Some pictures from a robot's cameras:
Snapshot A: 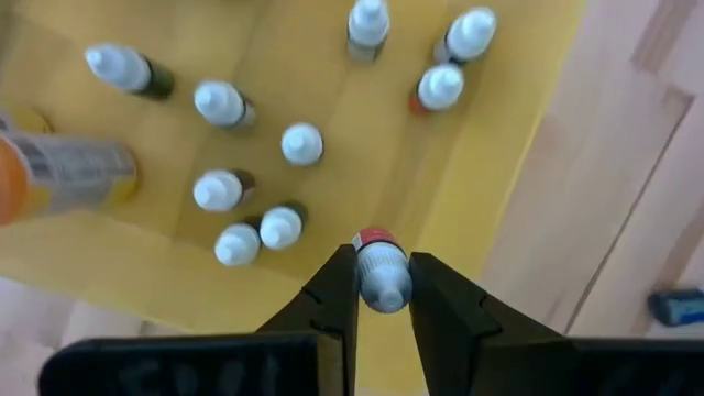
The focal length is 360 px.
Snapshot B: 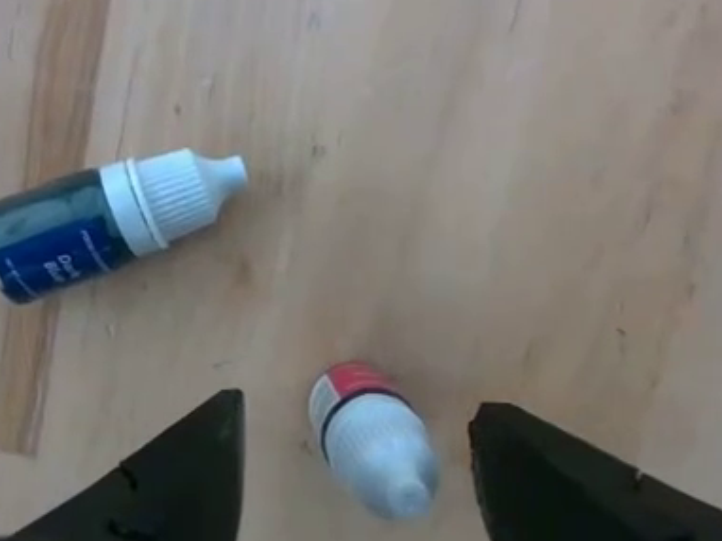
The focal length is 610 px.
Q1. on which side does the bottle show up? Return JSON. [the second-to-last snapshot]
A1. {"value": "left"}

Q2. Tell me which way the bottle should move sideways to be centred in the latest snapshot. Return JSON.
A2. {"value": "right"}

